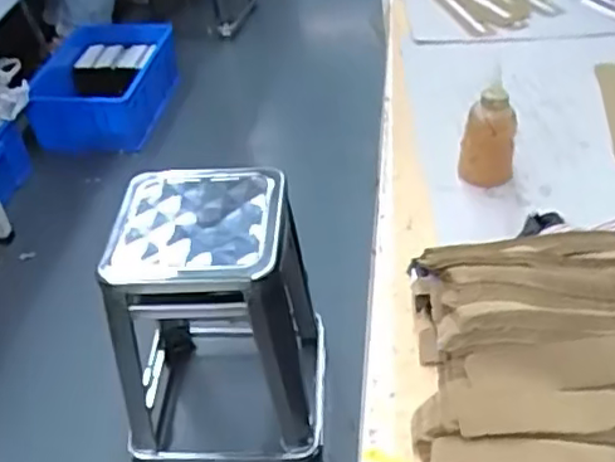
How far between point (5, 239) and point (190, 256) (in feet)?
3.217

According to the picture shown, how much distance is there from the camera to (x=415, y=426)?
641 mm

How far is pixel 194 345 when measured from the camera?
172.3 cm

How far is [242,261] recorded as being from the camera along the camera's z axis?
1140 mm

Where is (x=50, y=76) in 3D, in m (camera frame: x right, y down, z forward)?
(-0.848, -0.512, 2.475)

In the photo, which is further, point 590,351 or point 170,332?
point 170,332

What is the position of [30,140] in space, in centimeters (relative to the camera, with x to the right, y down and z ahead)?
(-74.2, -24.3, 201.4)

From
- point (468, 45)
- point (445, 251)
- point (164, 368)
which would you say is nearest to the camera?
point (445, 251)

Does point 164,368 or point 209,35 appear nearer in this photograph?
point 164,368

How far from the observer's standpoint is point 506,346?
2.100 ft

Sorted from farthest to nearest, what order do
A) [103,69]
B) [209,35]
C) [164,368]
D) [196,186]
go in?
1. [209,35]
2. [103,69]
3. [164,368]
4. [196,186]

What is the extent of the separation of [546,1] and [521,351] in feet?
2.515

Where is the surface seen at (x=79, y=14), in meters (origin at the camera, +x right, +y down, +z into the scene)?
(-0.752, -0.715, 2.468)

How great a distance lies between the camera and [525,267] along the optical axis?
0.714 metres

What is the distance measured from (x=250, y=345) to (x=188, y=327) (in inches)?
6.22

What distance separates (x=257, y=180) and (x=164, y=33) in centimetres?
118.0

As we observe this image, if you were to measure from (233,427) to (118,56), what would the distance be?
50.78 inches

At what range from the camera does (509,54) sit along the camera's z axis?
3.550 ft

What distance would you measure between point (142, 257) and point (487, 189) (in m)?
0.561

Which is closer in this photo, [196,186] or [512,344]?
[512,344]

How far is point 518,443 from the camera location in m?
0.598

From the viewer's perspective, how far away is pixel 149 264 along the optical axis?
116.5 centimetres

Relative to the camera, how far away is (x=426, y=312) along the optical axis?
0.747m
